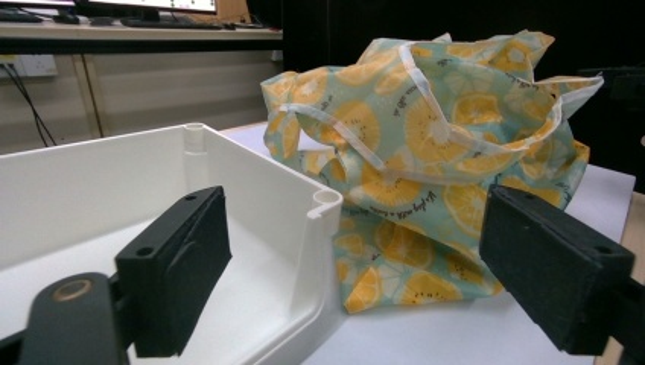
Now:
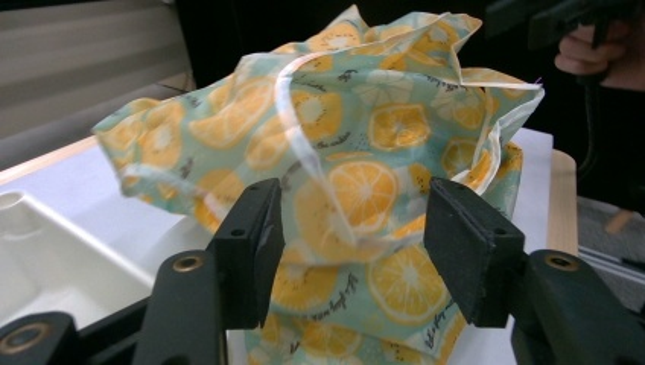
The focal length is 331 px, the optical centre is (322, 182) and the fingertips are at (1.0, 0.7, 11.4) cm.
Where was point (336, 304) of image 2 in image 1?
[418, 207]
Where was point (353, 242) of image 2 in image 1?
[446, 137]
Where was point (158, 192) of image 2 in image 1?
[299, 123]
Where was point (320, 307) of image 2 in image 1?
[405, 207]
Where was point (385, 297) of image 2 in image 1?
[457, 211]
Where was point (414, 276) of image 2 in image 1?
[481, 204]
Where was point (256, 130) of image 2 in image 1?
[386, 70]
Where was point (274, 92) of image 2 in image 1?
[399, 53]
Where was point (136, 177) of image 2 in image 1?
[286, 111]
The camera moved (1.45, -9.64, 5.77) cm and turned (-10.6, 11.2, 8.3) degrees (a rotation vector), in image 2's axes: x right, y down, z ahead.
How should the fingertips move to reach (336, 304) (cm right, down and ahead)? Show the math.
In image 1: (418, 207)
Lens distortion: small
With the camera's turn undone = (418, 207) rotated by (10.6, -11.2, -8.3) degrees = (349, 137)
Shift in y = 137 − 304 = -167 px
Pixels from centre = 137 − 182 = -45 px
Depth = (focal length × move down − pixels from centre × move ahead) / shift = (331 × (-9.64) − (-45) × 5.77) / (-167) = (-3190.84 − (-259.65)) / (-167) = -2931.19 / (-167) = 17.6 cm
Right of the camera = (x − centre x) × depth / focal length = (336 − 322) × 17.6 / 331 = 0.7 cm
Down from the camera = (y − centre y) × depth / focal length = (304 − 182) × 17.6 / 331 = 6.5 cm
From the fingertips = (right, down, depth) − fingertips = (0.7, 6.5, 17.6) − (1.0, 0.7, 11.4) = (-0.3, 5.8, 6.2) cm
Between the fingers? no
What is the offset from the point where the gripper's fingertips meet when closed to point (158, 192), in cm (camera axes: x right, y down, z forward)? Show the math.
In image 1: (299, 123)
Lens distortion: small
With the camera's turn undone = (299, 123) rotated by (10.6, -11.2, -8.3) degrees = (215, 63)
Shift in y = 63 − 192 = -129 px
Pixels from centre = 63 − 182 = -119 px
Depth = (focal length × move down − pixels from centre × move ahead) / shift = (331 × (-9.64) − (-119) × 5.77) / (-129) = (-3190.84 − (-686.63)) / (-129) = -2504.21 / (-129) = 19.4 cm
Right of the camera = (x − centre x) × depth / focal length = (158 − 322) × 19.4 / 331 = -9.6 cm
Down from the camera = (y − centre y) × depth / focal length = (192 − 182) × 19.4 / 331 = 0.6 cm
From the fingertips = (right, down, depth) − fingertips = (-9.6, 0.6, 19.4) − (1.0, 0.7, 11.4) = (-10.6, -0.1, 8.0) cm
Between the fingers? no
